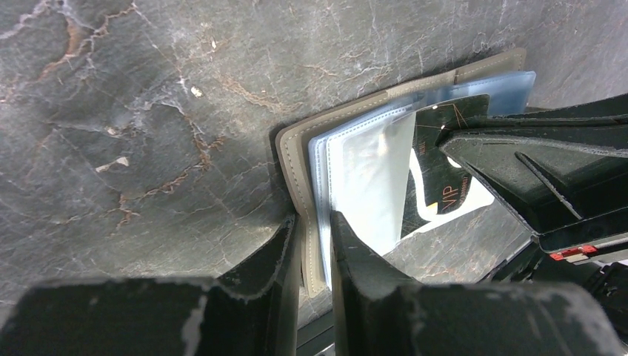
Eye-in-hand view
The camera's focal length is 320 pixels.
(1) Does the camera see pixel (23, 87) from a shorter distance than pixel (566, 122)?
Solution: yes
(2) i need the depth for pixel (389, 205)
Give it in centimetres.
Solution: Its depth is about 16.8 cm.
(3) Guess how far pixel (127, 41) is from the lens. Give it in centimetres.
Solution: 8.6 cm or so.
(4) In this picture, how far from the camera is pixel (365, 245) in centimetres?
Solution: 10.1 cm from the camera.
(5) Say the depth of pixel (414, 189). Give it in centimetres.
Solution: Roughly 17.4 cm from the viewpoint.
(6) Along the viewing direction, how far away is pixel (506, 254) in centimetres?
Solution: The depth is 37.6 cm.
